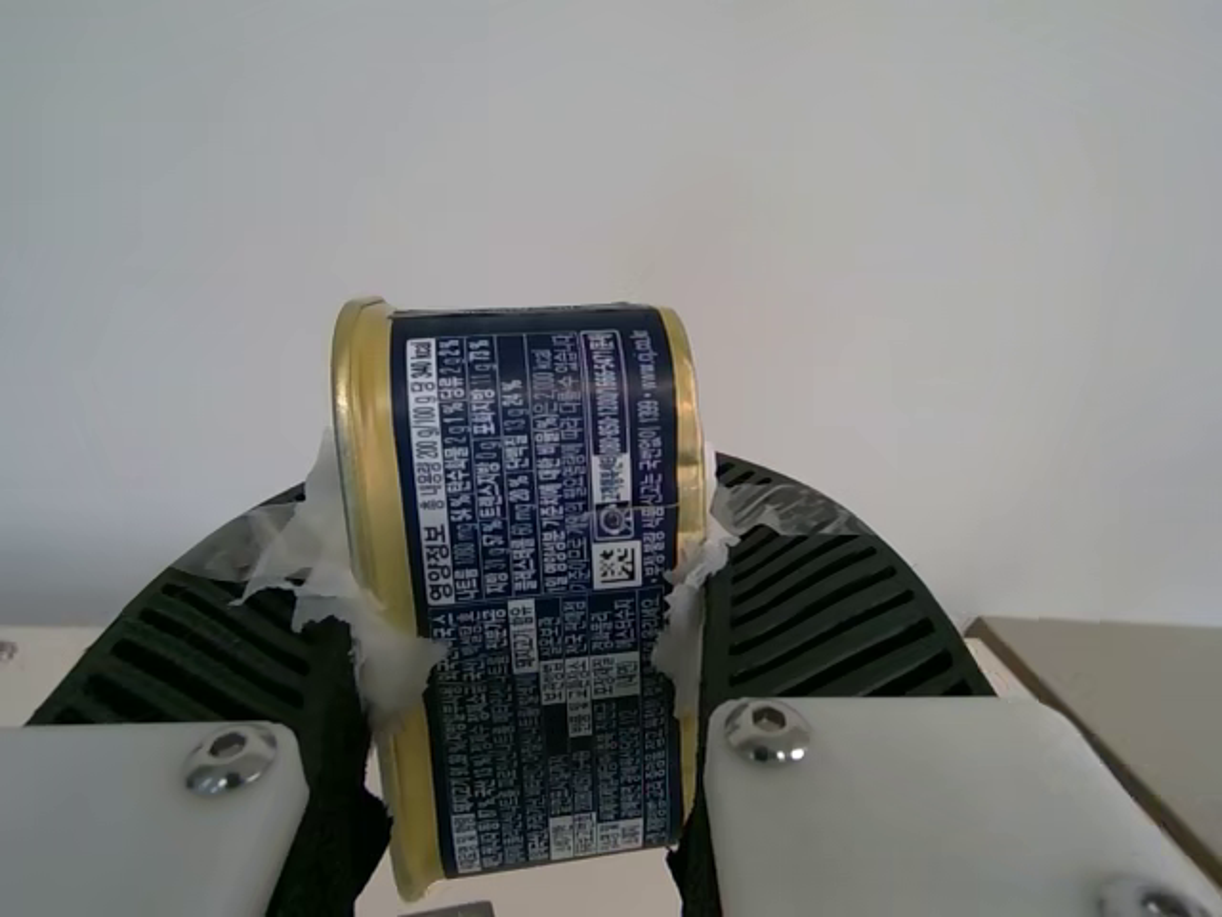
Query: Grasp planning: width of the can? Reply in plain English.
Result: The width of the can is 39 mm.
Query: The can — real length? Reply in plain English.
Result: At full length, the can measures close to 79 mm.
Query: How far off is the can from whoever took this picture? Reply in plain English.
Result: The distance from the camera to the can is 96 mm.
